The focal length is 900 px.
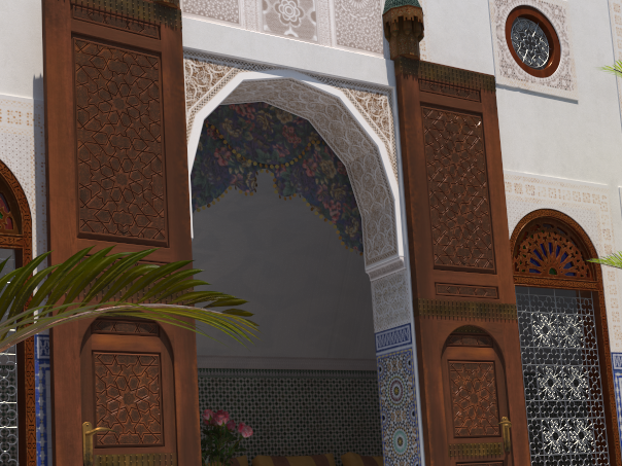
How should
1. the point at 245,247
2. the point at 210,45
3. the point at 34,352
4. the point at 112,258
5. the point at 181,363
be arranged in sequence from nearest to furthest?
the point at 112,258
the point at 34,352
the point at 181,363
the point at 210,45
the point at 245,247

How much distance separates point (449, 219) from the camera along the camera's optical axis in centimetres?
424

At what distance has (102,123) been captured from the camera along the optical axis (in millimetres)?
3409

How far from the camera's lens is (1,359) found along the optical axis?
529 centimetres

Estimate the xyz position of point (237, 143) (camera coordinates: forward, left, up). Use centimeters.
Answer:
(414, 33, 40)

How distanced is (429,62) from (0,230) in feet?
7.20

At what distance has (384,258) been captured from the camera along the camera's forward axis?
4.20 m

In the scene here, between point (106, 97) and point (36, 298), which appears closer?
point (36, 298)

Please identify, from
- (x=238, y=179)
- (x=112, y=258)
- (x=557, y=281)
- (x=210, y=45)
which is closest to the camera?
(x=112, y=258)

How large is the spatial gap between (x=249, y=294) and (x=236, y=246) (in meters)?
0.35

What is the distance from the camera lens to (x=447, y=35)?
462 centimetres

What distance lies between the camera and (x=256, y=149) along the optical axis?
4183 millimetres

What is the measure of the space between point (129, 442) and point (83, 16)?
161 cm

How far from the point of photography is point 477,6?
4.78 metres

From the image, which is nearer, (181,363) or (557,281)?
(181,363)

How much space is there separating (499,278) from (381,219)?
622 mm

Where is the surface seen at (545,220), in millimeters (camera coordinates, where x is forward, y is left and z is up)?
(4685, -1166, 50)

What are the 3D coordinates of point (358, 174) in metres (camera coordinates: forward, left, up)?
(4.35, -0.22, 0.27)

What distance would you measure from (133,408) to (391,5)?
2278 millimetres

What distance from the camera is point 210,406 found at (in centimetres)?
593

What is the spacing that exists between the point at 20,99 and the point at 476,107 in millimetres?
2179

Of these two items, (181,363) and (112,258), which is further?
(181,363)

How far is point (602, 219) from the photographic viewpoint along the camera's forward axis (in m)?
4.88
